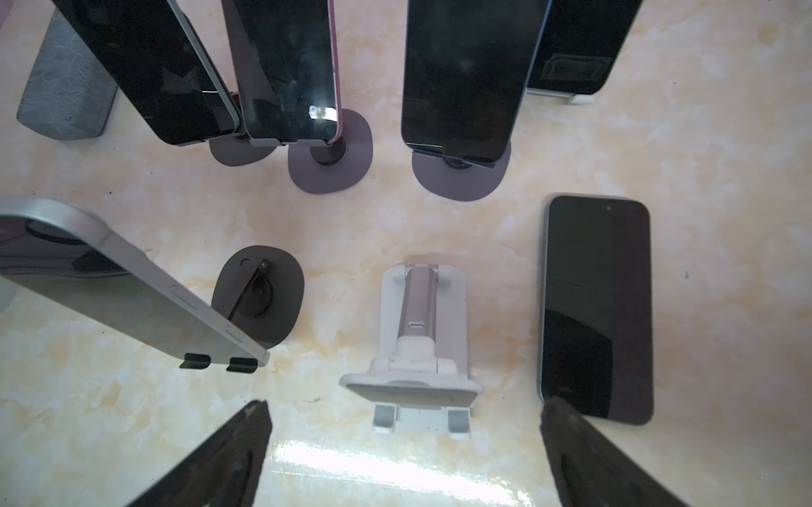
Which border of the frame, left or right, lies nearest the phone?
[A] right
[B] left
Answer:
[A] right
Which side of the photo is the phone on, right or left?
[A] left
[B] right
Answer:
[B] right
